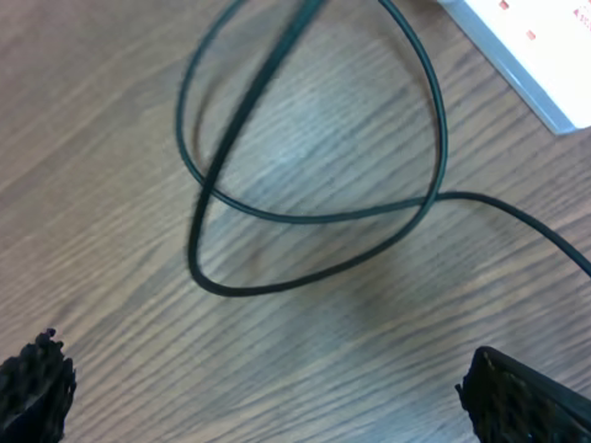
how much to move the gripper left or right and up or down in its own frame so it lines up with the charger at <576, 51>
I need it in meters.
0.162 m to the right; 0.065 m up

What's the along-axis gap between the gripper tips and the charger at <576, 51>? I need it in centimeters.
about 16.2 cm

